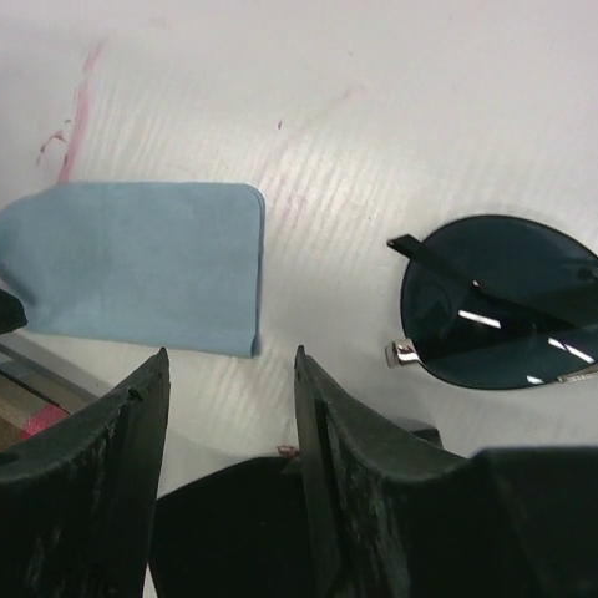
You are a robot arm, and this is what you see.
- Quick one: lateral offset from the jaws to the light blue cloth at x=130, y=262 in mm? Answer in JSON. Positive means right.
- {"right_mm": -46}
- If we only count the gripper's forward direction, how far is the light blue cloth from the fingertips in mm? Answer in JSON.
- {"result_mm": 71}
